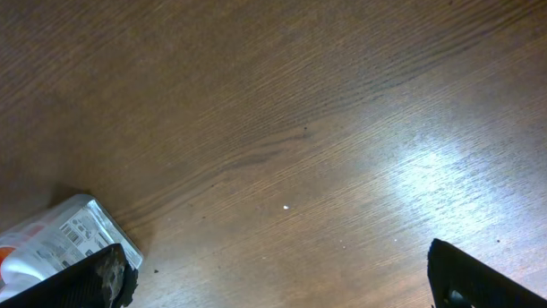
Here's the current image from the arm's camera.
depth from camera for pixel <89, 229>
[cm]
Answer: 28
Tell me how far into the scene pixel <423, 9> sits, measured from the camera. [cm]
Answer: 25
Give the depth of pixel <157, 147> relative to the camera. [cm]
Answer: 29
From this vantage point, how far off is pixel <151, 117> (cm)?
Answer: 28
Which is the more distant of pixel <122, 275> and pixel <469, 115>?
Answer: pixel <469, 115>
